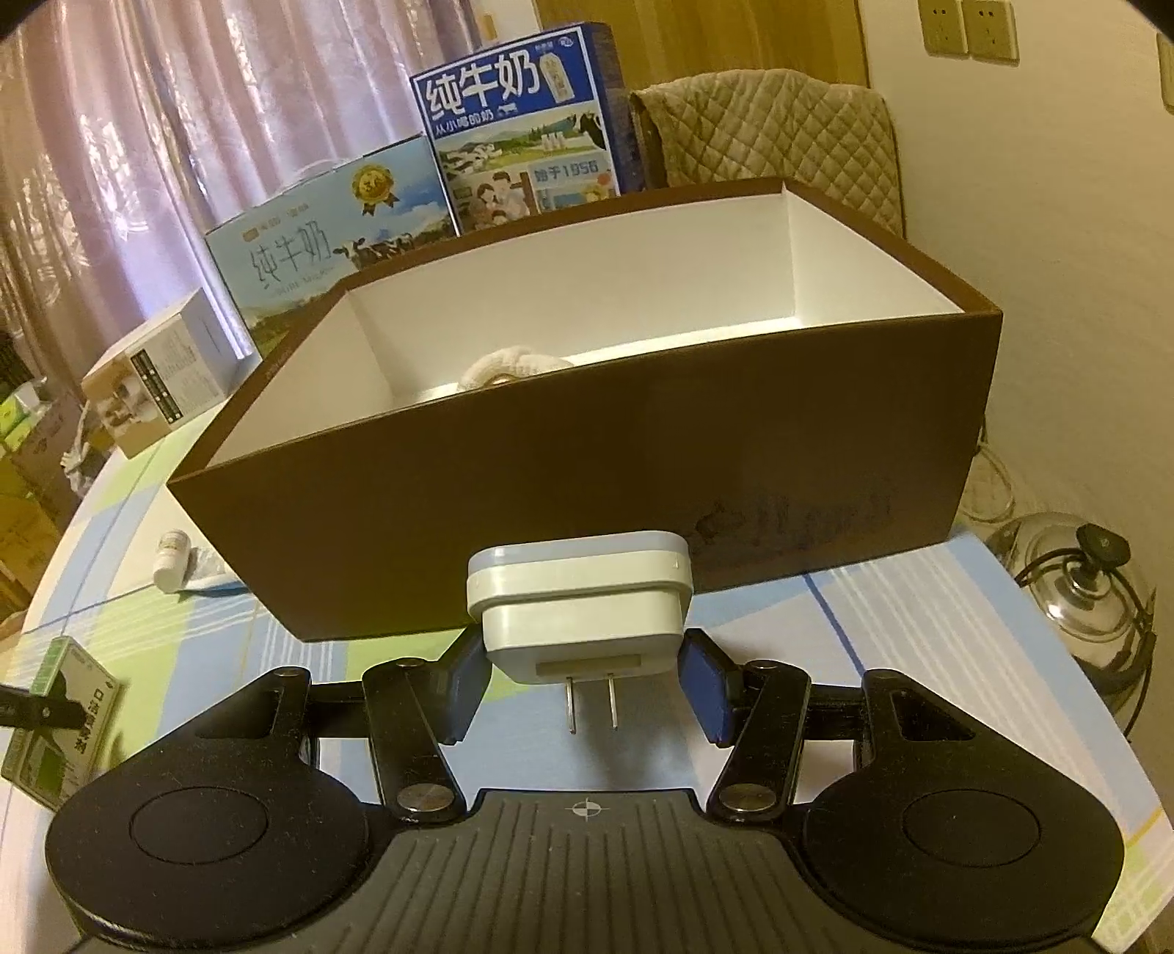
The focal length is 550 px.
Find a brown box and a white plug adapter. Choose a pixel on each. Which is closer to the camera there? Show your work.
Brown box: pixel (588, 470), depth ~ 19.0 cm
White plug adapter: pixel (580, 610), depth ~ 11.4 cm
Depths: 11.4 < 19.0
Closer: white plug adapter
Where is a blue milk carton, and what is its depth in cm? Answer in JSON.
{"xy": [525, 118], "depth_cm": 49.1}
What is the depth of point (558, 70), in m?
0.44
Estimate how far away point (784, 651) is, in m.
0.21
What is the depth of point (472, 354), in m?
0.42
